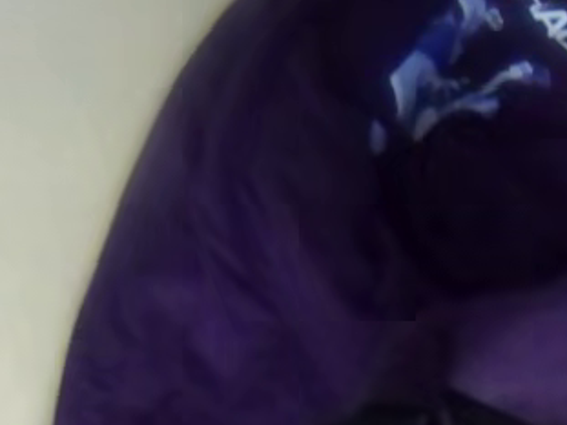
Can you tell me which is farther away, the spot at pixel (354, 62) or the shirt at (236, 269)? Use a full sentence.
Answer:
Of the spot at pixel (354, 62) and the shirt at (236, 269), the camera is farther from the spot at pixel (354, 62).
